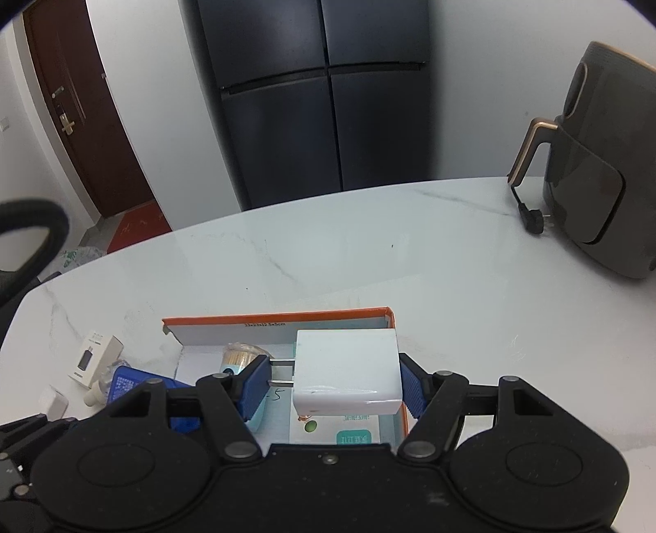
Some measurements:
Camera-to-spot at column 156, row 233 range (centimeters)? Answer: About 165.9 cm
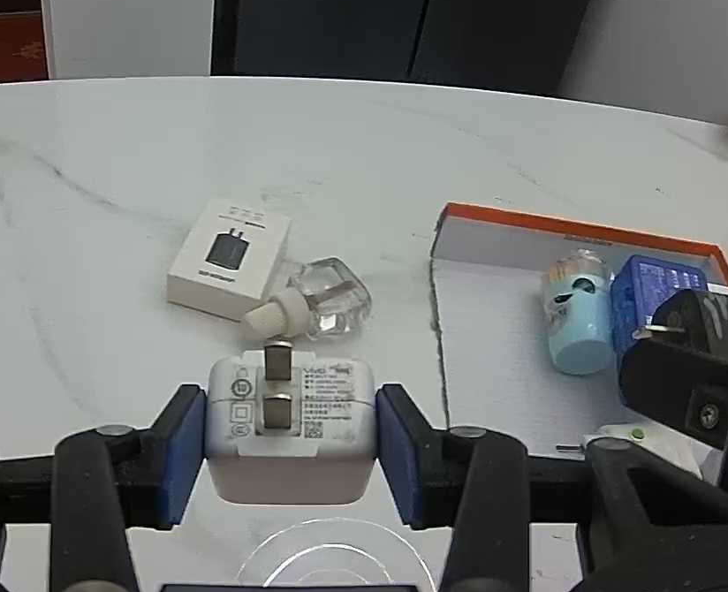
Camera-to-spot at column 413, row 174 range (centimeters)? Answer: About 50.9 cm
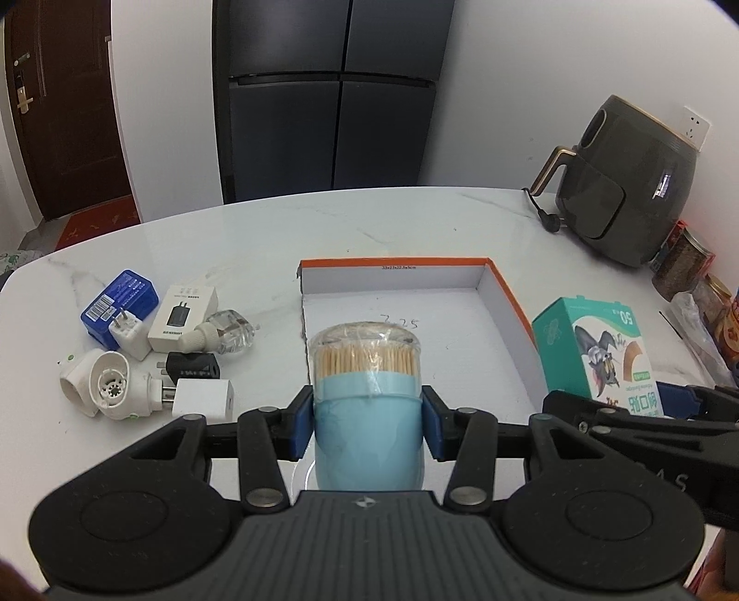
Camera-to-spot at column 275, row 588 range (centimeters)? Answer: About 3.8 cm
